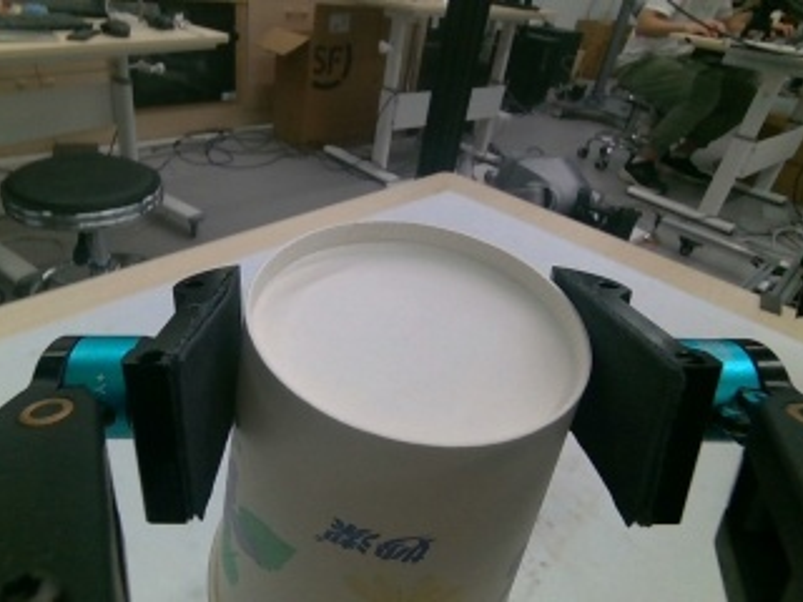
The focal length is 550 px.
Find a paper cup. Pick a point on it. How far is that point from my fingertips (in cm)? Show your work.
Where the fingertips would meet: pixel (393, 336), depth ≈ 11.4 cm
Paper cup: pixel (415, 364), depth ≈ 8.6 cm
Forward = object depth - fingertip depth = 8.6 - 11.4 = -2.8 cm
Right of the fingertips ≈ 0.1 cm
Down from the fingertips ≈ 0.3 cm
Straight-line distance = √(forward² + right² + down²) = √((-2.8)² + 0.1² + 0.3²) = 2.8 cm
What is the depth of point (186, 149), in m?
2.565
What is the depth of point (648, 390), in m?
0.077
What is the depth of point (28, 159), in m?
2.194
